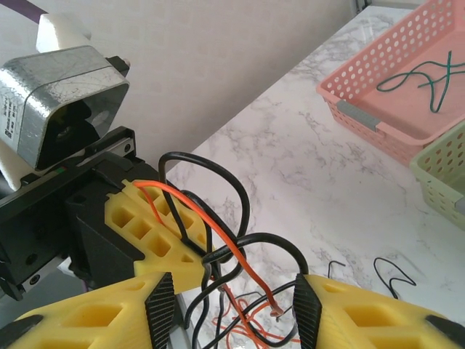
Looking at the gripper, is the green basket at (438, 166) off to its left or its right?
right
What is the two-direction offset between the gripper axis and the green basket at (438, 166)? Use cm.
right 24.0 cm and down 6.3 cm
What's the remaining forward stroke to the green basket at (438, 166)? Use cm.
23.9 cm
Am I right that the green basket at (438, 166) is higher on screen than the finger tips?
yes
